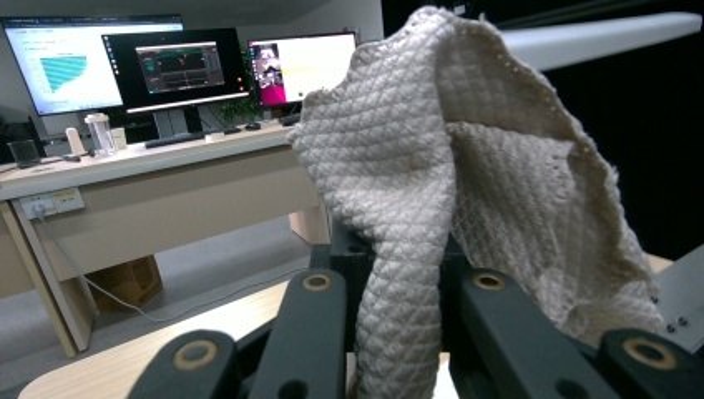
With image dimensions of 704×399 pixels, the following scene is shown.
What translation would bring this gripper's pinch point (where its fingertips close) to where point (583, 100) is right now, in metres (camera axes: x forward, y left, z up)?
(0.998, -0.712, 0.316)

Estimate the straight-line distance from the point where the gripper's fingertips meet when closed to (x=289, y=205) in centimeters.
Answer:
170.8

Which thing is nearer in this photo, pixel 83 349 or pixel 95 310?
pixel 83 349

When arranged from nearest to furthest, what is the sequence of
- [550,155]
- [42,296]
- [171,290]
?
[550,155]
[42,296]
[171,290]

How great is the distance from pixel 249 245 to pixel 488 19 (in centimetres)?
180.4

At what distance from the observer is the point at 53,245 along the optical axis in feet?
4.393

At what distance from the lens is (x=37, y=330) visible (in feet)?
5.394

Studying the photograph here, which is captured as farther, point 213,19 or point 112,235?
point 213,19

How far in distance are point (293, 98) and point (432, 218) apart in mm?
2037

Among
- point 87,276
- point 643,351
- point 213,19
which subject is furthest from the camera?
point 213,19

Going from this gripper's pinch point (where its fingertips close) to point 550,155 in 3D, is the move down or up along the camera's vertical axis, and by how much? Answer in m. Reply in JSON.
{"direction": "up", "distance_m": 0.018}

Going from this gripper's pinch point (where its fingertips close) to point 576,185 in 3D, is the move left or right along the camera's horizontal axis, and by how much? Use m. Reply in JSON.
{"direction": "right", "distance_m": 0.047}

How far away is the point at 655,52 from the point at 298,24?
5338 millimetres

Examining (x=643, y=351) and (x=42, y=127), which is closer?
(x=643, y=351)

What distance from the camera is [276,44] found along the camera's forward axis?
189.4 cm

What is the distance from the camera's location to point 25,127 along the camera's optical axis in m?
3.700

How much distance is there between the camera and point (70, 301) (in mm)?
1445

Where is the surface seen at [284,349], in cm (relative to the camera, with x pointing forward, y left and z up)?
(5.4, 1.0, -2.3)

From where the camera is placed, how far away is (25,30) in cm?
326.6

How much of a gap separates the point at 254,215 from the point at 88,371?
1.290 metres

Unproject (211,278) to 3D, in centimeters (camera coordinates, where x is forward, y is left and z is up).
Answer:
(195.6, 76.1, -42.7)

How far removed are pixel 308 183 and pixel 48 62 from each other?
3.317 m

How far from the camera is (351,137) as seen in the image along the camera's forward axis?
83 millimetres

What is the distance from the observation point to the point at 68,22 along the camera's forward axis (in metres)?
3.400

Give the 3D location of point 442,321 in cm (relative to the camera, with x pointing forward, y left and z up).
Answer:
(8.0, -2.0, -2.7)

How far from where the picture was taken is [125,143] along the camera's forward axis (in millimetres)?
1705

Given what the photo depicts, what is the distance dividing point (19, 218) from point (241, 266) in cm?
101.0
